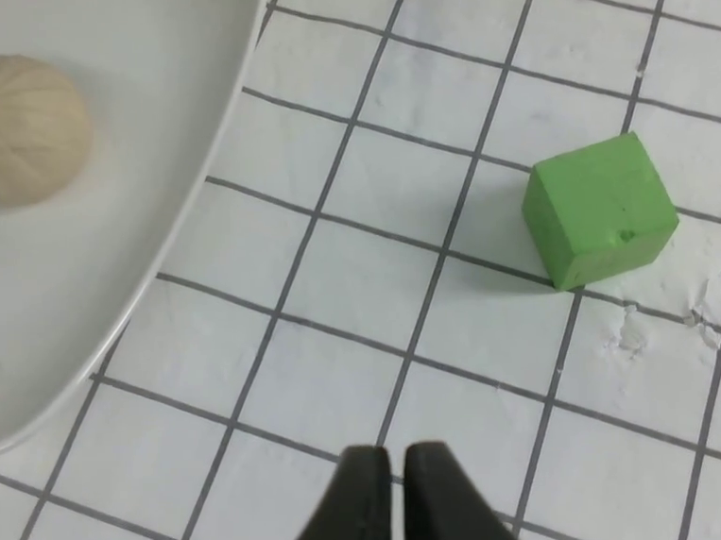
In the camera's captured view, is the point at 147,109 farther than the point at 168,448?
Yes

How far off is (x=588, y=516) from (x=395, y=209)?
0.12 metres

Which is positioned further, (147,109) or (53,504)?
(147,109)

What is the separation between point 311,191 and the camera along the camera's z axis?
0.31 m

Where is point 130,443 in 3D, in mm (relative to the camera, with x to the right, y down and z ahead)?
(-75, 57, 278)

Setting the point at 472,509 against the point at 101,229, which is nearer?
the point at 472,509

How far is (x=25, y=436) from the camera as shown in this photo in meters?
0.25

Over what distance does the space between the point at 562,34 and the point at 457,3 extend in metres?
0.04

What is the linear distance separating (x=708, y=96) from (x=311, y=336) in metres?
0.17

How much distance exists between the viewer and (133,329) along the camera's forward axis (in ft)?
0.96

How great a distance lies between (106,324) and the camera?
273 mm

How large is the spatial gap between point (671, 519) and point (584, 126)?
14.2 cm

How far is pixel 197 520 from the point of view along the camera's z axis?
268 mm

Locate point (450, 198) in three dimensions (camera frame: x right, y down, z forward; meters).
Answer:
(0.032, -0.026, 0.309)

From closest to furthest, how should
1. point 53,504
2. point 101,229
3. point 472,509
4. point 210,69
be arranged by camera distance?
point 472,509 → point 53,504 → point 101,229 → point 210,69

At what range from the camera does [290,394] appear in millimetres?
283

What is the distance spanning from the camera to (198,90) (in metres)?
0.32

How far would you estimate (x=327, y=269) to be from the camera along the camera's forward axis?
30.1 cm

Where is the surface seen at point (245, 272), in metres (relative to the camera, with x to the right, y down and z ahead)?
(-0.041, 0.001, 0.302)

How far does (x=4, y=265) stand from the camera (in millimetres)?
293

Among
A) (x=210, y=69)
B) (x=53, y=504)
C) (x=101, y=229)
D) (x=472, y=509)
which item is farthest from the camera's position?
(x=210, y=69)

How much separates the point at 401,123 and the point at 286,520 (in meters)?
0.15

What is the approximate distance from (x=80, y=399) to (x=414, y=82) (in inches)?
6.61
